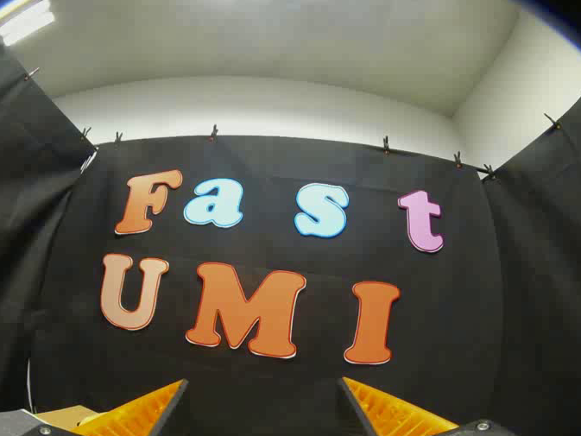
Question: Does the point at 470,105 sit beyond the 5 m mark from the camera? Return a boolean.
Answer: False

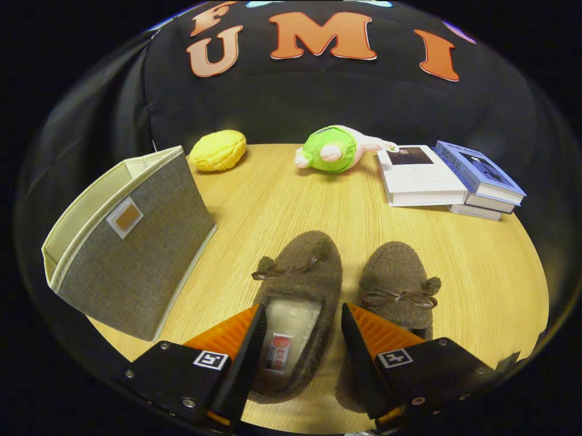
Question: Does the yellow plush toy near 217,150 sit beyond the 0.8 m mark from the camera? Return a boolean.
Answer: False

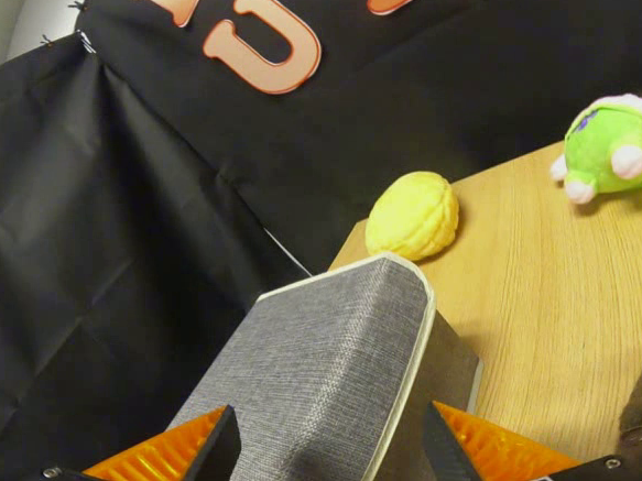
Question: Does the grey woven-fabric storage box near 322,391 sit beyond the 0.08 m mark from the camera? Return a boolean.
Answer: True

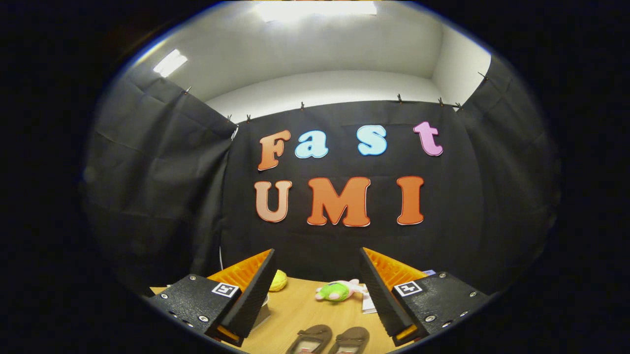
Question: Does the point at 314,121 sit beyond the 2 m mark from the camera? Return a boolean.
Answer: False

